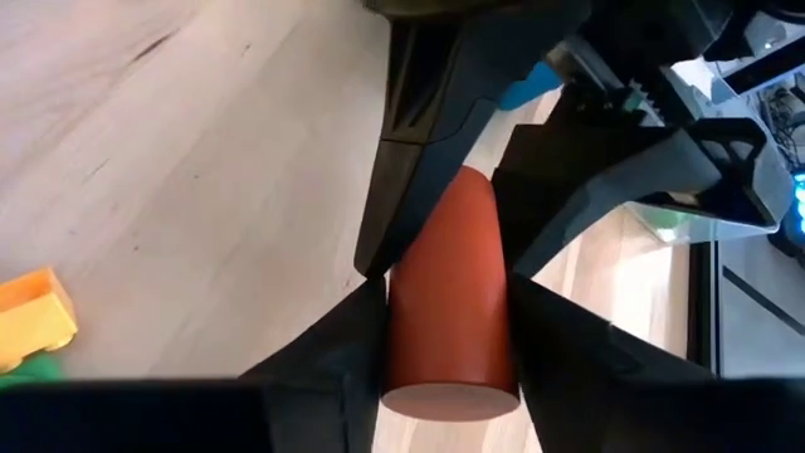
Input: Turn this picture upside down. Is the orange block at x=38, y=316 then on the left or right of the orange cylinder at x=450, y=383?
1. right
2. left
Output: 1
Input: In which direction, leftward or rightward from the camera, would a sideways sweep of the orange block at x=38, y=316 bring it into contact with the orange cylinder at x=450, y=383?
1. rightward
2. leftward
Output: 1
